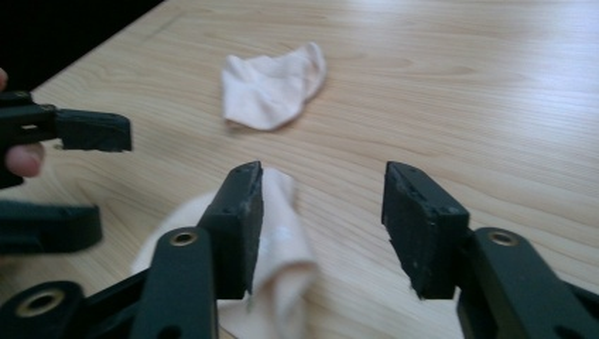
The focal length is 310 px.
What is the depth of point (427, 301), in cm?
14.7
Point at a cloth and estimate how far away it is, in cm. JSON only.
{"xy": [269, 84], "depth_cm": 26.5}
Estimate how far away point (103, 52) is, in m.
0.416
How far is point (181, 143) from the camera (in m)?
0.261
